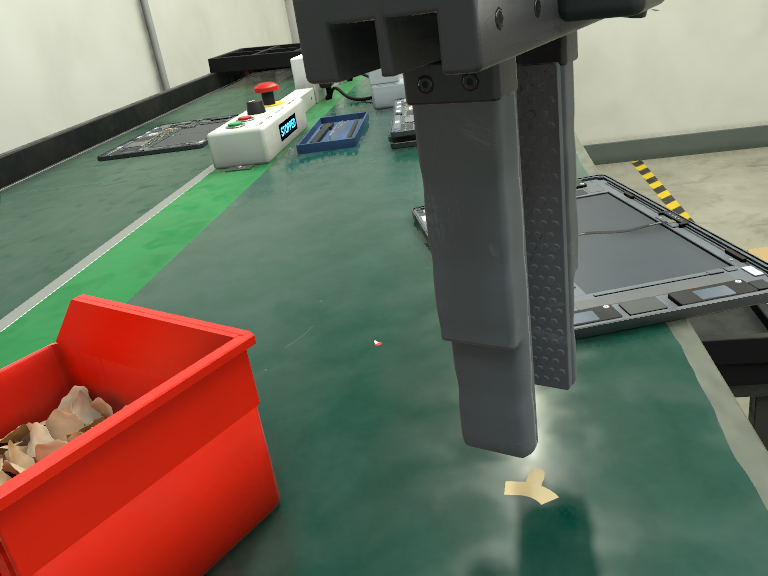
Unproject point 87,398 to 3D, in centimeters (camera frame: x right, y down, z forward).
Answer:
(-14.1, 5.2, 33.1)

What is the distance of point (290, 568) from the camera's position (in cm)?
24.4

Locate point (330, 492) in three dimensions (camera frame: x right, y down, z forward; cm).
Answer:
(-2.1, 8.2, 27.9)

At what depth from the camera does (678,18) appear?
10.029ft

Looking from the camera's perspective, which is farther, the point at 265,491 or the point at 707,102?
the point at 707,102

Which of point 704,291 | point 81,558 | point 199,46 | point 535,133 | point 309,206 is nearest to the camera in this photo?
point 81,558

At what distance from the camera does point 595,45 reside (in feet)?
10.309

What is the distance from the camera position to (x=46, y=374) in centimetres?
33.1

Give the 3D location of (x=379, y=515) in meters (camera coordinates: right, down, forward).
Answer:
(-0.002, 0.086, 0.263)

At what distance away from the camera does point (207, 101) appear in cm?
158.9

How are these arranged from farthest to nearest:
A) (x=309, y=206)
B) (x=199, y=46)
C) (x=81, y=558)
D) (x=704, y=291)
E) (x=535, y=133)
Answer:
(x=199, y=46) > (x=309, y=206) > (x=704, y=291) > (x=535, y=133) > (x=81, y=558)

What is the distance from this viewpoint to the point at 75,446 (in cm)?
19.7

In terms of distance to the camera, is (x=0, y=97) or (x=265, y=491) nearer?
(x=265, y=491)

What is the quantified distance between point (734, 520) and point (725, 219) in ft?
8.271

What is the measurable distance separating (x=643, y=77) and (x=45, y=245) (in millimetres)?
3055

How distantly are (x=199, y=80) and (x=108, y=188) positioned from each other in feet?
2.858

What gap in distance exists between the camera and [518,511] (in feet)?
0.833

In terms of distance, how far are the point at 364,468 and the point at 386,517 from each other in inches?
1.25

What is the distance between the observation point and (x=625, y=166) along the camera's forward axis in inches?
128.31

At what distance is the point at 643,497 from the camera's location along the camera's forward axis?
0.825ft

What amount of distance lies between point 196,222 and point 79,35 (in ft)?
3.742

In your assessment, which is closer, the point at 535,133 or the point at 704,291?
the point at 535,133

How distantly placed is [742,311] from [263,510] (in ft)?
2.741
